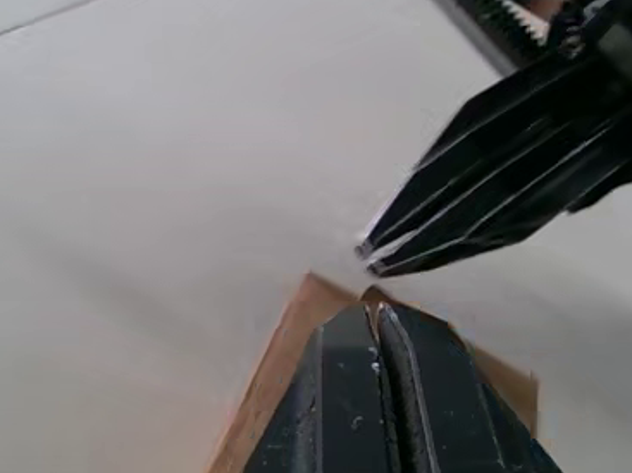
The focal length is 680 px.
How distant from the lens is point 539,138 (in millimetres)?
147

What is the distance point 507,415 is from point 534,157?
8.7 centimetres

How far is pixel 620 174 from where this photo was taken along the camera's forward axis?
0.505 feet

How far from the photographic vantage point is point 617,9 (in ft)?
0.501

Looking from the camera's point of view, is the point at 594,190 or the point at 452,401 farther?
the point at 594,190

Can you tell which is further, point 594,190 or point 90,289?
point 90,289

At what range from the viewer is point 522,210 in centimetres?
13.9

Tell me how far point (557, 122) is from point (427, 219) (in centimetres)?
4.2

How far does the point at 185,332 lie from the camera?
219 mm

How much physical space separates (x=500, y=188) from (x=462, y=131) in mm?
15

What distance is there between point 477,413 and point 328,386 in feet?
0.050

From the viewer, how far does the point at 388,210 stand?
0.132 meters

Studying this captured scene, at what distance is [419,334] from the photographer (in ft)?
0.259

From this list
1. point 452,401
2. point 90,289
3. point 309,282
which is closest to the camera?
point 452,401

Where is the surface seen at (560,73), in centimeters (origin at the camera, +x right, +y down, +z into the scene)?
(5.5, -3.7, 15.5)

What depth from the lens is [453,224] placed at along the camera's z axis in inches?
5.22

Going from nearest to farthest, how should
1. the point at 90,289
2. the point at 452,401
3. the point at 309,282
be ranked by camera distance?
1. the point at 452,401
2. the point at 309,282
3. the point at 90,289

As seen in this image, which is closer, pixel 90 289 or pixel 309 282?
pixel 309 282

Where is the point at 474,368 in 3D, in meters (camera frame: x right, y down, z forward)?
(0.017, 0.014, 0.074)

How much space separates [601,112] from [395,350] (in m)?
0.101

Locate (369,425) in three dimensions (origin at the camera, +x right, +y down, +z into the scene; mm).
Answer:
(5, 18, 65)

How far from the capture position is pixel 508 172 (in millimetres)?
141
